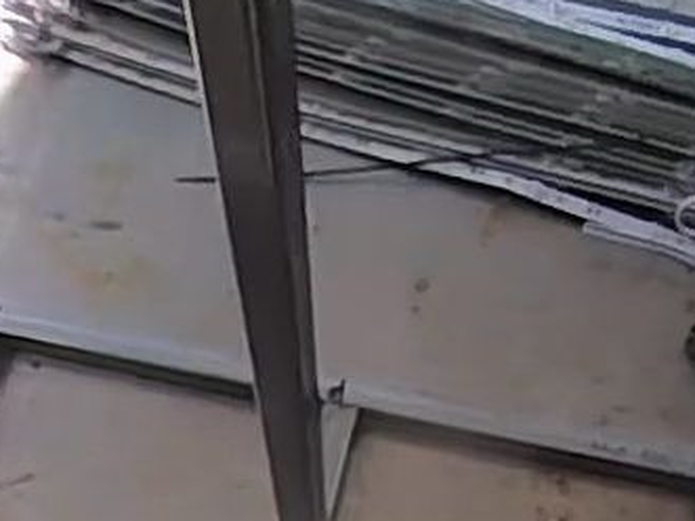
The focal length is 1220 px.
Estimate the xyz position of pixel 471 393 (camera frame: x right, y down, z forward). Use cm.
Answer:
(7.1, 7.6, 69.1)

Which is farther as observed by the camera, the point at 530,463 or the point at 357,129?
the point at 357,129

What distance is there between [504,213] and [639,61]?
14.1cm

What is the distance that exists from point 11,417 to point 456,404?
10.00 inches

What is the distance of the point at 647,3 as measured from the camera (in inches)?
32.62

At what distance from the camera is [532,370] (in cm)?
70.1

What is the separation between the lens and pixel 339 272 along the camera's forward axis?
746mm

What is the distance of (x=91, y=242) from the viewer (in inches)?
29.80

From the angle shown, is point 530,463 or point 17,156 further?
point 17,156

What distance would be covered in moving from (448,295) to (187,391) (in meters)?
0.166

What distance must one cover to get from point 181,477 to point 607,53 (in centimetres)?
38.7

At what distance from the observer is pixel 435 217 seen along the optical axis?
2.492 ft

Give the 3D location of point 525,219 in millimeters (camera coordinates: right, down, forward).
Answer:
(111, -25, 753)

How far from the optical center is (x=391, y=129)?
0.782 m

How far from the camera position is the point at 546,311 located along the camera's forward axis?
72.4 centimetres

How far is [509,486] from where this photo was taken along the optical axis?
26.53 inches

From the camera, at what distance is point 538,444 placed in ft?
2.219

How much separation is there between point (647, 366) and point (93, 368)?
12.78 inches

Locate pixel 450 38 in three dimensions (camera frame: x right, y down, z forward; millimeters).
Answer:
(68, -145, 802)

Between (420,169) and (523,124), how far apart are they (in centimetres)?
7.2
